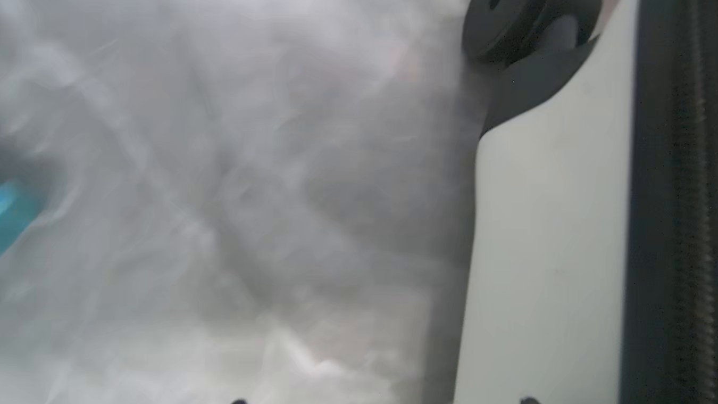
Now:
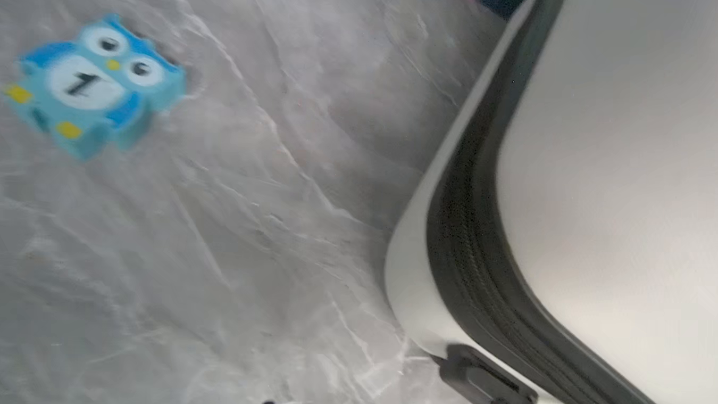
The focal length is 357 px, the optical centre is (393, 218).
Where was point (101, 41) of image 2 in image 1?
out of view
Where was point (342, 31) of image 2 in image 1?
[322, 29]
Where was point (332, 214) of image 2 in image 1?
[311, 374]
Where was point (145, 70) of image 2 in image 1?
out of view
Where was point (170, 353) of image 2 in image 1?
out of view
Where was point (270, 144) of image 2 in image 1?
[204, 276]
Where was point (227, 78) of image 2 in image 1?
[119, 164]
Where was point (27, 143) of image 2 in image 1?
out of view
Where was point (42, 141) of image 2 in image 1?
out of view
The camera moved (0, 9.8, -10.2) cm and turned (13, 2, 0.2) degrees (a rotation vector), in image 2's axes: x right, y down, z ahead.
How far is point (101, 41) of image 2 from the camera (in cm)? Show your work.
In image 1: out of view, so can't triangulate
Depth by eye ≈ 19.1 cm
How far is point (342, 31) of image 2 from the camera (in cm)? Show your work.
In image 1: (322, 29)
Lens distortion: small, but non-square pixels can throw off triangulation
Depth by eye ≈ 29.2 cm
